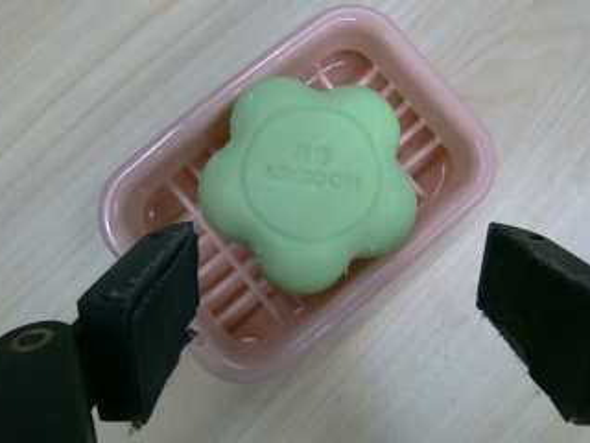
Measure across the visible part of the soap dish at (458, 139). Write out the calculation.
Real size ~ 8.8 cm
Opposite edges: (214, 90), (379, 291)
Apparent size = sqrt((379 - 214)**2 + (291 - 90)**2) = 260 px
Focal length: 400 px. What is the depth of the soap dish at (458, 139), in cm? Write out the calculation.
Depth = focal length * real size / apparent size = 400 * 8.8 / 260 = 13.5 cm
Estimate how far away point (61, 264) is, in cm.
15.9
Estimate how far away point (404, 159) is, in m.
0.158
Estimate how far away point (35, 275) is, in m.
0.158
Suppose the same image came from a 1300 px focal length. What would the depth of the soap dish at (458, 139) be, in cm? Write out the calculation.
Depth = focal length * real size / apparent size = 1300 * 8.8 / 260 = 44.0 cm
